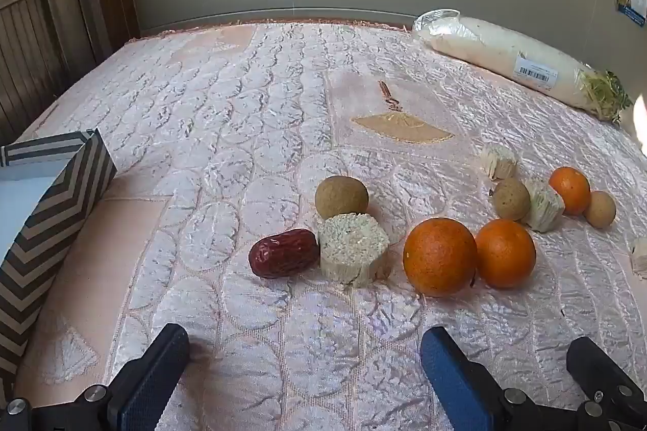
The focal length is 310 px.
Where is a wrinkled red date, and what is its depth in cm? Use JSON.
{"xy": [284, 254], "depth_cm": 12.3}
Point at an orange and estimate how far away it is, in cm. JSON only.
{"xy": [440, 249], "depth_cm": 11.0}
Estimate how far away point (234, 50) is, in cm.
31.7
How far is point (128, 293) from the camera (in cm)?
12.8
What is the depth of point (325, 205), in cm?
14.1
